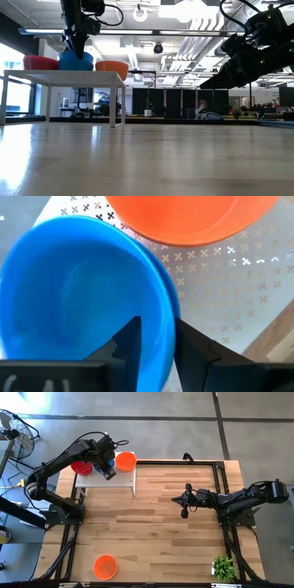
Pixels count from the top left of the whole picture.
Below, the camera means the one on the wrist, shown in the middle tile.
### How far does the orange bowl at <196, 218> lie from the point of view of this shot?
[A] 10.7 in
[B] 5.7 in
[B]

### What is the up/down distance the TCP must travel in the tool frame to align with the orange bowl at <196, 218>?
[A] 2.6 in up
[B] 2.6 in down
[A]

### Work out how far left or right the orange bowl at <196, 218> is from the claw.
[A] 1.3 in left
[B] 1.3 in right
[B]

